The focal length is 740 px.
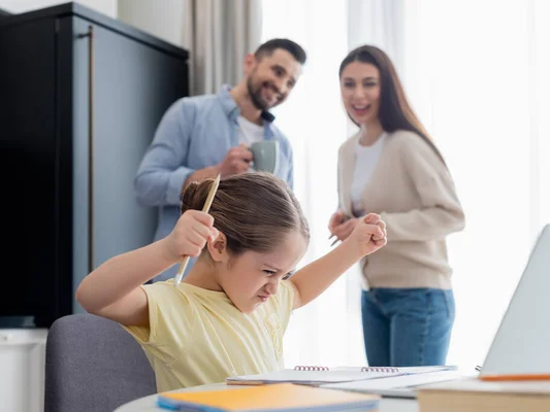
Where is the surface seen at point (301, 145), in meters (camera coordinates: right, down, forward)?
(0.11, -0.24, 3.00)

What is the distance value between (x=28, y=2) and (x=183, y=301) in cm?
200

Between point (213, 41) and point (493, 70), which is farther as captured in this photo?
point (213, 41)

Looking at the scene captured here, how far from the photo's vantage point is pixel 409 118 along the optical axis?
228cm

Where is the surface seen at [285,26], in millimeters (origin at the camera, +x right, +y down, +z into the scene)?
(44, -759, 3123)

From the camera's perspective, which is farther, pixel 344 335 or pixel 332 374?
pixel 344 335

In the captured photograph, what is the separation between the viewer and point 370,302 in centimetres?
220

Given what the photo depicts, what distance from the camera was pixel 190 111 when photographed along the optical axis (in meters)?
2.59

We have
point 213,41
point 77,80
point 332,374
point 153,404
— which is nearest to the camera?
point 153,404

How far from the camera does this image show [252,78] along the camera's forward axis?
2.57 meters

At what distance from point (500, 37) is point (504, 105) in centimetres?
25

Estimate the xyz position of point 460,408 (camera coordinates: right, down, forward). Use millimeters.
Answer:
(128, 139, 508)

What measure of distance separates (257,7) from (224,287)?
2.12m

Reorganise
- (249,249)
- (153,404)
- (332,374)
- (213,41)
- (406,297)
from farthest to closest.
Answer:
(213,41), (406,297), (249,249), (332,374), (153,404)

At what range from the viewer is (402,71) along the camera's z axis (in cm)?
284

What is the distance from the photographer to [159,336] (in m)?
1.09

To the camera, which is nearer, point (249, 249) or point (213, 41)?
point (249, 249)

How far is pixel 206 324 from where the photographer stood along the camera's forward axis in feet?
3.86

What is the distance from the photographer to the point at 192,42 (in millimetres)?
3281

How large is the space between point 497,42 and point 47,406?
86.1 inches

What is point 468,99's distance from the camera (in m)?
2.72

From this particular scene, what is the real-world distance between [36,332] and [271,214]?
1.49 metres

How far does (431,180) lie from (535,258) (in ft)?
4.64
